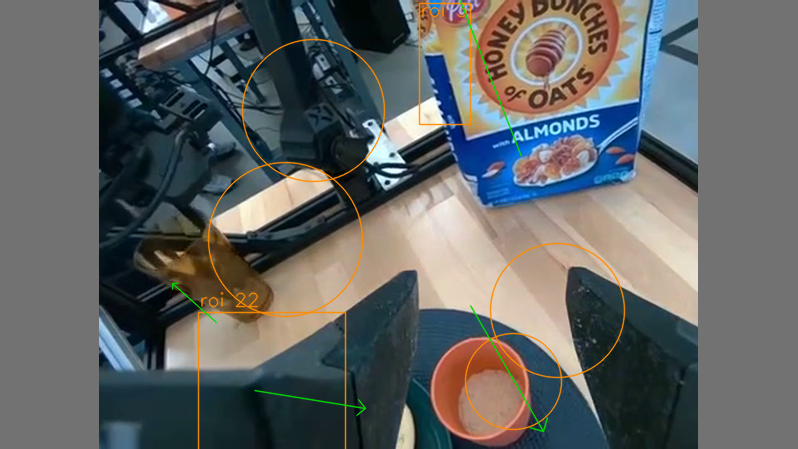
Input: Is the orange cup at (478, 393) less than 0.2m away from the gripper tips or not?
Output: nope
